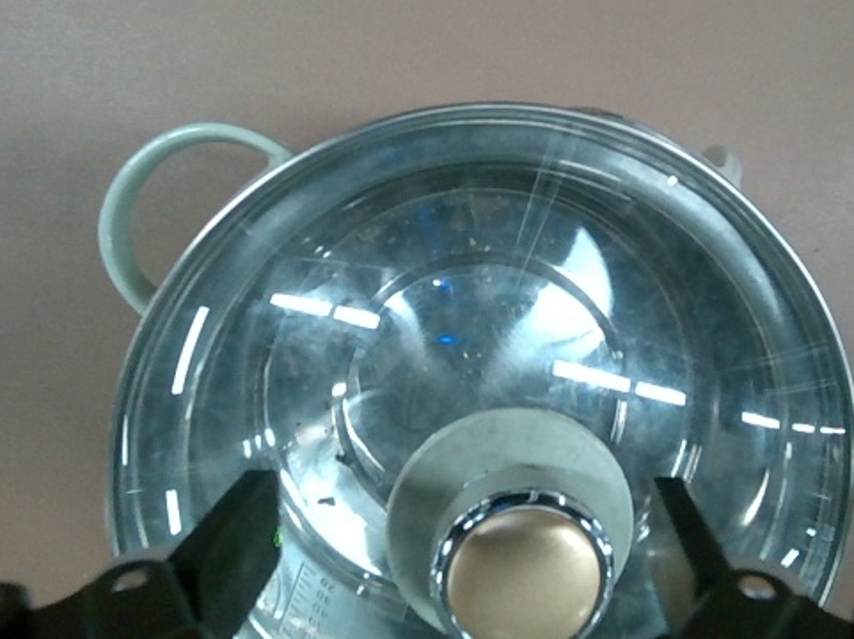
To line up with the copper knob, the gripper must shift right.
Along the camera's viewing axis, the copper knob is 16 cm out.
